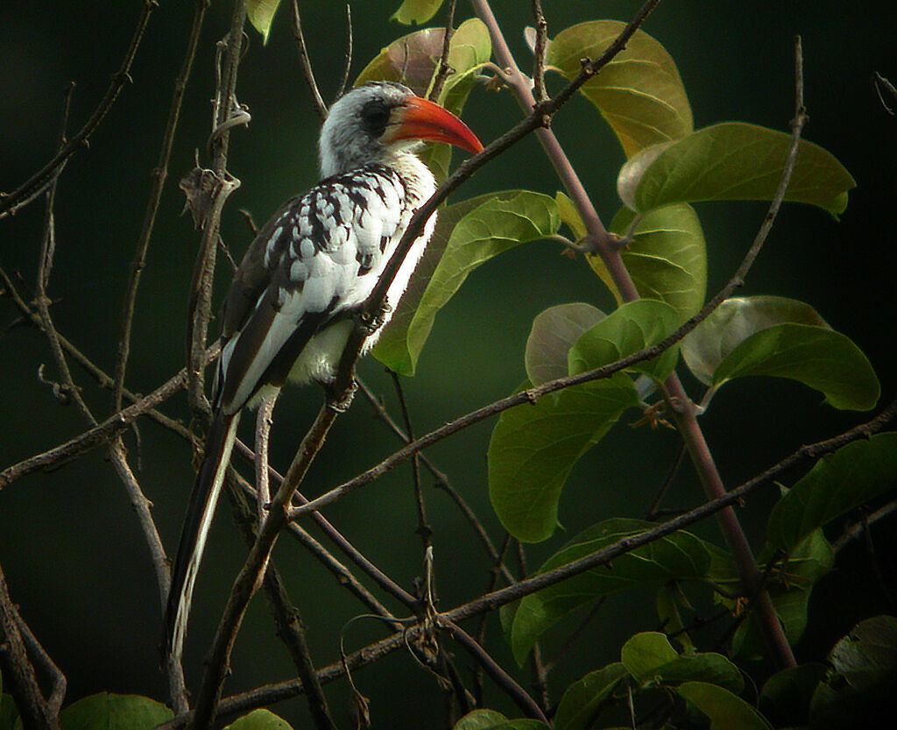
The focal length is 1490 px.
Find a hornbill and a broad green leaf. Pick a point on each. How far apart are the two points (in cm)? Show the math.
Hornbill: pixel (312, 280), depth ≈ 96.2 cm
Broad green leaf: pixel (732, 171), depth ≈ 81.6 cm
Gap in the image plane ≈ 24.9 cm
Depth gap = 96.2 − 81.6 = 14.6 cm
Straight-line distance = √(gap in the image plane² + depth gap²) = √(24.9² + 14.6²) = 28.9 cm
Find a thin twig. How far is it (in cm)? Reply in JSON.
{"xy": [414, 467], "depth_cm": 93.9}
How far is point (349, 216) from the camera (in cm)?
98.9
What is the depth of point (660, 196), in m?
0.82
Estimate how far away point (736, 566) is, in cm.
82.0
